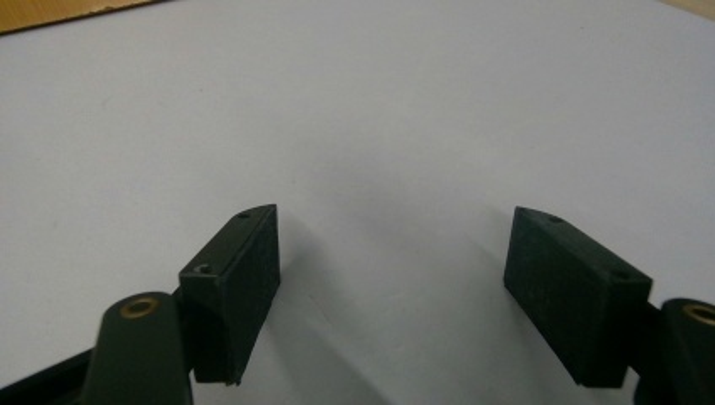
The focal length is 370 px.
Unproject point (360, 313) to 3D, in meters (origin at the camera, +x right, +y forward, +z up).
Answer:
(0.001, 0.100, -0.030)

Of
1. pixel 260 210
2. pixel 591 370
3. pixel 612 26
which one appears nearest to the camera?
pixel 591 370

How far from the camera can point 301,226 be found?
0.113 metres

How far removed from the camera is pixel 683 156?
0.128 meters

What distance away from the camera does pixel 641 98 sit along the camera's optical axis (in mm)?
143

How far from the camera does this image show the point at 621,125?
0.445ft

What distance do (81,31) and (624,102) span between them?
0.232 m

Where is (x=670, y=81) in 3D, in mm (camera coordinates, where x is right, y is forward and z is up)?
(127, 148, 49)

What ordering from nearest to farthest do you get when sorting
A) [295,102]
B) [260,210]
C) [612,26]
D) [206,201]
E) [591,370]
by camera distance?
1. [591,370]
2. [260,210]
3. [206,201]
4. [295,102]
5. [612,26]

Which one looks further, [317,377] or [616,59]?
[616,59]

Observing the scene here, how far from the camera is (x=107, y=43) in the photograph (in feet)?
0.522

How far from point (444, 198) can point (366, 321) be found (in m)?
0.047

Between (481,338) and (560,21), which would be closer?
(481,338)

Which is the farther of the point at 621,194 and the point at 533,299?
the point at 621,194

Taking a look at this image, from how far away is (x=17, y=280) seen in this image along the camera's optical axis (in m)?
0.104

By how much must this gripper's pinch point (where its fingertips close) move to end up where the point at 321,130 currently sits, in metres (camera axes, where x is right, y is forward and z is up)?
(-0.022, 0.021, 0.033)

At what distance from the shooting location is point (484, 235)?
0.112 m

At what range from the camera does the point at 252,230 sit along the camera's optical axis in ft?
0.252

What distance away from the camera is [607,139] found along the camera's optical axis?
13.2 centimetres

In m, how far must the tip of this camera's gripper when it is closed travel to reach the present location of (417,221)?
0.010

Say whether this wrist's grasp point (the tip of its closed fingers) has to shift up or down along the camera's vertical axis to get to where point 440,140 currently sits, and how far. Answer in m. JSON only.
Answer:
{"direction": "up", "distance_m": 0.029}

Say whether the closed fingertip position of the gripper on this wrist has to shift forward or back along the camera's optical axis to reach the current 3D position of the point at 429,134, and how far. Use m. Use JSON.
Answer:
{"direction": "forward", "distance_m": 0.021}

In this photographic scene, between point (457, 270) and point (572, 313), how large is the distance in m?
0.042

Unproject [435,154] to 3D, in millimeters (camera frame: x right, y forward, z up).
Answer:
(28, 128, 17)

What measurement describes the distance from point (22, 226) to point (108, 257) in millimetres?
32

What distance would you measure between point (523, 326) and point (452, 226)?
0.034m
